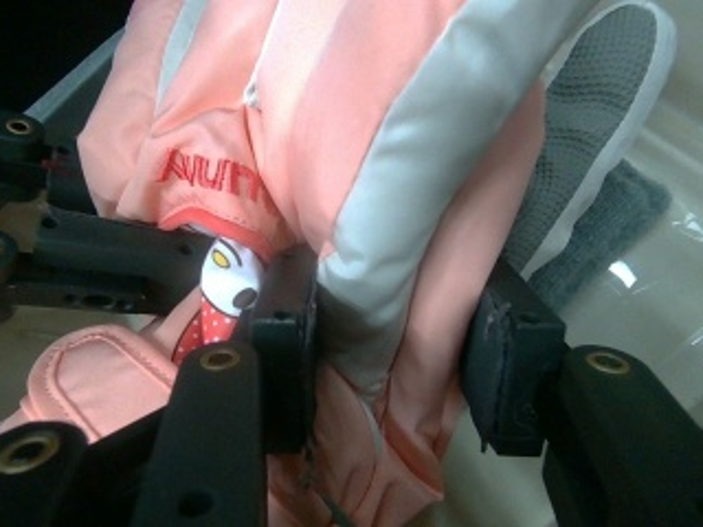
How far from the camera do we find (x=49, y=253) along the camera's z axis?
92mm

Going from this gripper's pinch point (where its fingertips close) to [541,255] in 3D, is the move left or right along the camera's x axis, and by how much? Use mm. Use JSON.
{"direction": "right", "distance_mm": 36}

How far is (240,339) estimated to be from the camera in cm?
7.6

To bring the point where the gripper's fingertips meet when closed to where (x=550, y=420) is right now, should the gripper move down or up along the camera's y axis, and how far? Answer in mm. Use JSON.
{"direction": "down", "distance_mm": 17}

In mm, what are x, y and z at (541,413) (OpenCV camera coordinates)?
(30, 24, 75)

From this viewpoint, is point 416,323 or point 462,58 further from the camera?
point 416,323

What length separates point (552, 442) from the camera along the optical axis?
73 millimetres

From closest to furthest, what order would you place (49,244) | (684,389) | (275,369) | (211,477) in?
1. (211,477)
2. (275,369)
3. (49,244)
4. (684,389)

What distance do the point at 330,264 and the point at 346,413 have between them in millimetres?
28

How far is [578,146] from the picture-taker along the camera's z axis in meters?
0.11

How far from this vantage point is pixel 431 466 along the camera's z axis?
92mm

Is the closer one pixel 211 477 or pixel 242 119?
pixel 211 477

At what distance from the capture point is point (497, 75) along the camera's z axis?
0.07m

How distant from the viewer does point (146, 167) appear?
0.08 m

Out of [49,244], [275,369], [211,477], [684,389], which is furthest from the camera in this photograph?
[684,389]

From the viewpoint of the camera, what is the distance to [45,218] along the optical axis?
0.308 feet

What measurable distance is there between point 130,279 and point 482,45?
0.07 metres

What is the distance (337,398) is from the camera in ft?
0.28

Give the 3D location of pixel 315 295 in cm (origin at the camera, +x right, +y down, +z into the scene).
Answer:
(-0.6, 0.5, 8.1)

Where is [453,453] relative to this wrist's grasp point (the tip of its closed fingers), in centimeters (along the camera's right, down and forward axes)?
(2.9, 5.8, 4.9)

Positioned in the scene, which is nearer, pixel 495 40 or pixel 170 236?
pixel 495 40

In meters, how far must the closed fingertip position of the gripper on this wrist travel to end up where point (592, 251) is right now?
0.09

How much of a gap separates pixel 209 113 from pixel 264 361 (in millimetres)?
44

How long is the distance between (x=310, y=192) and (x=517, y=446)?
0.05 meters

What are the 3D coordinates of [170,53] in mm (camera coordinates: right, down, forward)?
(-41, -47, 105)

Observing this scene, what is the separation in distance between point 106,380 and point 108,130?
0.151 ft
